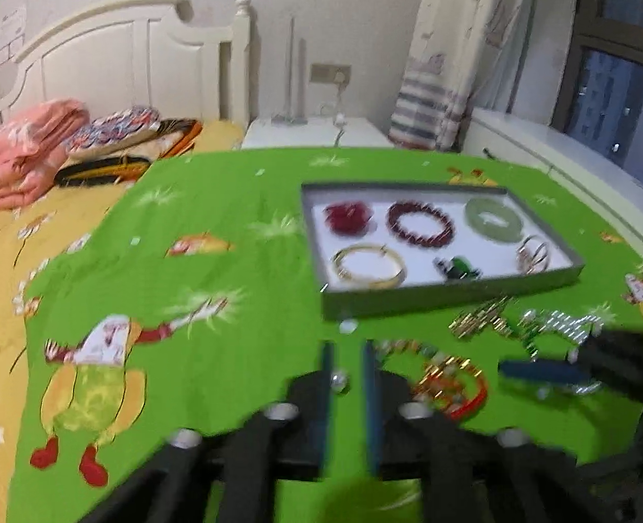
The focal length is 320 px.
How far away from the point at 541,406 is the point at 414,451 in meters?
0.18

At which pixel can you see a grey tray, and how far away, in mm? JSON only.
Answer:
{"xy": [452, 295], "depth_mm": 235}

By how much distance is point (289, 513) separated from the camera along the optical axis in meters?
0.13

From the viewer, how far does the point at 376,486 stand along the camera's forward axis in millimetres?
140

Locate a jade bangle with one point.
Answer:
(492,216)

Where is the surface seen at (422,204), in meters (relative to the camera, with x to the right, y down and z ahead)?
(0.118, -0.068, 0.357)

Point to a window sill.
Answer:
(579, 162)

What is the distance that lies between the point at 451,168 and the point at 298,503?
1.723 feet

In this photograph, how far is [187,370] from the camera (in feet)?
0.64

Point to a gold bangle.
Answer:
[367,264]

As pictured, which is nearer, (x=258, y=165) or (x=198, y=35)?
(x=258, y=165)

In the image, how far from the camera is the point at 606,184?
40.5 cm

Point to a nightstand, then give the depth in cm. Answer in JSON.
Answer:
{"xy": [313, 130], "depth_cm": 112.2}

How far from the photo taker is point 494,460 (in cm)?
5.8

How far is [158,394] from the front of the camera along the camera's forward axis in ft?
0.58

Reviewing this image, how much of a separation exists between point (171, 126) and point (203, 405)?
115.7 centimetres

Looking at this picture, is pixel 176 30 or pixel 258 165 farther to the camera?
pixel 176 30

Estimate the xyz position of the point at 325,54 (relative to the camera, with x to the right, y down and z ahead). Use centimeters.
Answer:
(-0.2, -88.4, 114.1)

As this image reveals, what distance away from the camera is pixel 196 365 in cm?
19.8

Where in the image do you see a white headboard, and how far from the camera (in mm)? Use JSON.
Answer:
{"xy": [135, 53], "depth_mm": 954}

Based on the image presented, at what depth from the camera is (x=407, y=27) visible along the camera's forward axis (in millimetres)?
1080

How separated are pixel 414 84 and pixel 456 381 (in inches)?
43.73

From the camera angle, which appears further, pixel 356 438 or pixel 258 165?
pixel 258 165
